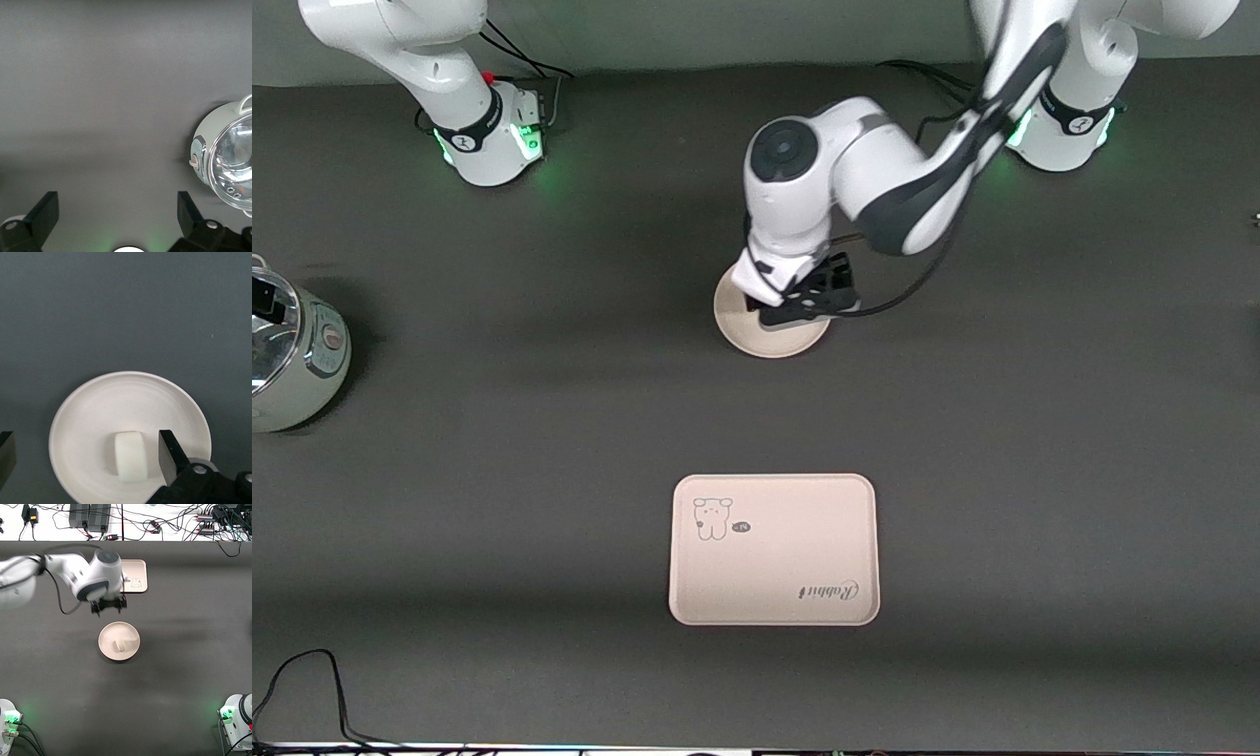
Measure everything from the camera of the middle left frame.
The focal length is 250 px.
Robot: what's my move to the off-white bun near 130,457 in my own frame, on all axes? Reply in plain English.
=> Reaching the off-white bun near 130,457 means the fingers travel 4.3 centimeters to the right, 7.9 centimeters down and 13.7 centimeters forward.
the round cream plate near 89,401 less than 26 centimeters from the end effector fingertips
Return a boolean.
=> true
